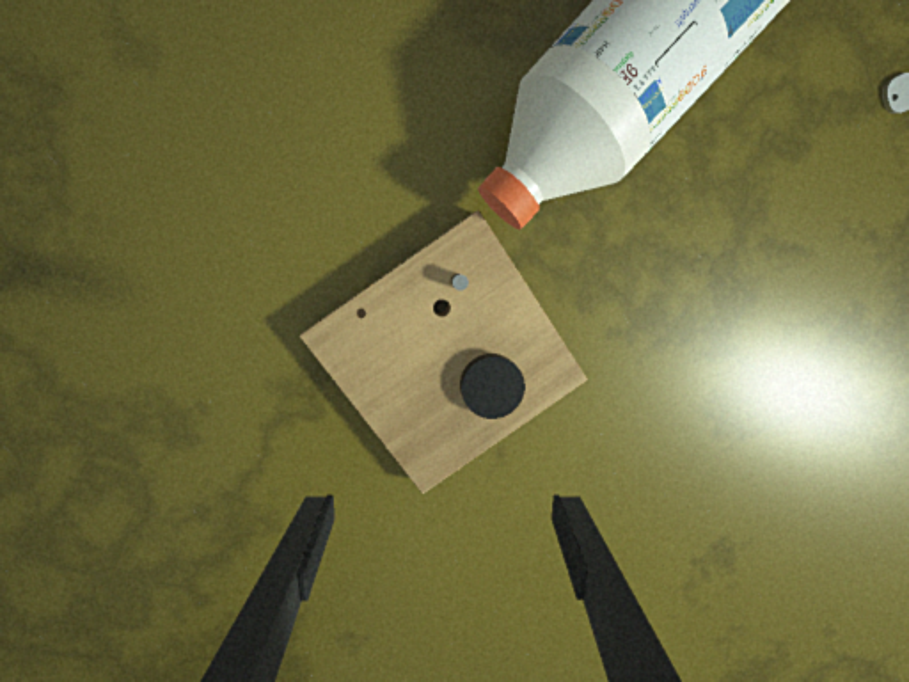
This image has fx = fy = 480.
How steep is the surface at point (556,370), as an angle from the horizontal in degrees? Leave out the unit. 0
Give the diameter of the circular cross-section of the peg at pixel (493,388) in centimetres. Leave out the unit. 3.6
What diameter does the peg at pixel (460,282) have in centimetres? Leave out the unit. 0.8
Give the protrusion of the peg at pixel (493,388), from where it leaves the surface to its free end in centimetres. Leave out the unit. 0.9
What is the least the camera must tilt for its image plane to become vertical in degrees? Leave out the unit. 78
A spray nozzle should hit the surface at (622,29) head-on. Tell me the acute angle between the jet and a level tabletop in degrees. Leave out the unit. 62
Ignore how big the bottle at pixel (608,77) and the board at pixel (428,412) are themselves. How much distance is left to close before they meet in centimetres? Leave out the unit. 0.6
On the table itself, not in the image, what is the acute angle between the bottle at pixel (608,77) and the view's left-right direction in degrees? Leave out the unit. 47
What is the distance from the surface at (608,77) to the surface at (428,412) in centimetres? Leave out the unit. 18.7
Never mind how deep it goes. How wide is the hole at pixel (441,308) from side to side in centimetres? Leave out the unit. 1.0
